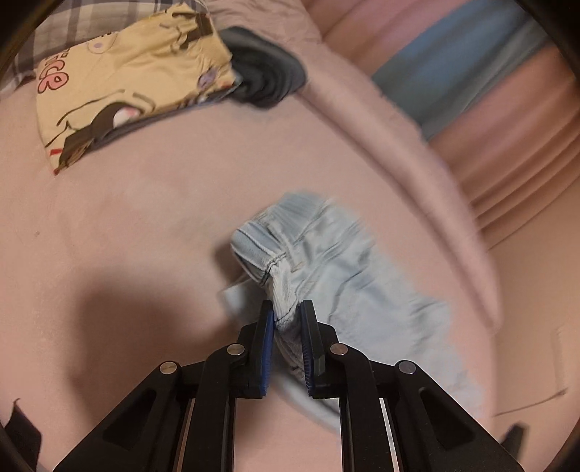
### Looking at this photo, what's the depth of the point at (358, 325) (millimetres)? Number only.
185

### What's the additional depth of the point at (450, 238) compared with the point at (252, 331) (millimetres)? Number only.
451

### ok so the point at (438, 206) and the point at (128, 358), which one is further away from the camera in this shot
point at (438, 206)

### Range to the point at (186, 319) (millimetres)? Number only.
125

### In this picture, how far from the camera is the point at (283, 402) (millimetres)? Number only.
132

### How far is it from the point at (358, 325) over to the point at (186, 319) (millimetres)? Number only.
144

